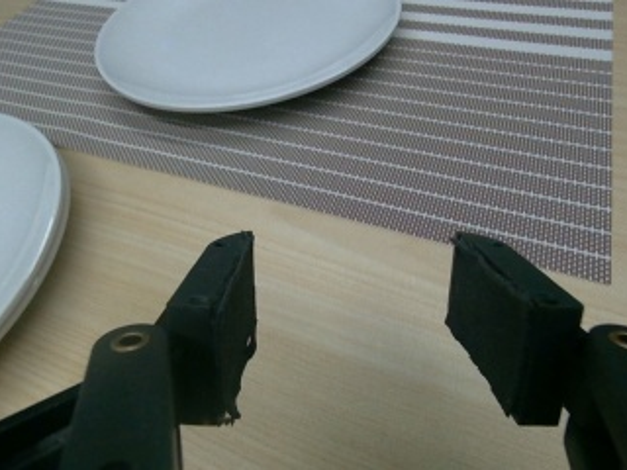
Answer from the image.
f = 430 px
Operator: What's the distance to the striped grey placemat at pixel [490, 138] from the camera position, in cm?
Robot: 21.5 centimeters
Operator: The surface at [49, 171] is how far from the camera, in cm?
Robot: 19.6 centimeters
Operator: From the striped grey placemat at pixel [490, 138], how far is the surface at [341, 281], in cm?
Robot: 11.1 centimeters
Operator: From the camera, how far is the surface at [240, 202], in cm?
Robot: 20.7 centimeters
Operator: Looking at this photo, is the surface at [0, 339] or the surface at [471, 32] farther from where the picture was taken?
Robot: the surface at [471, 32]
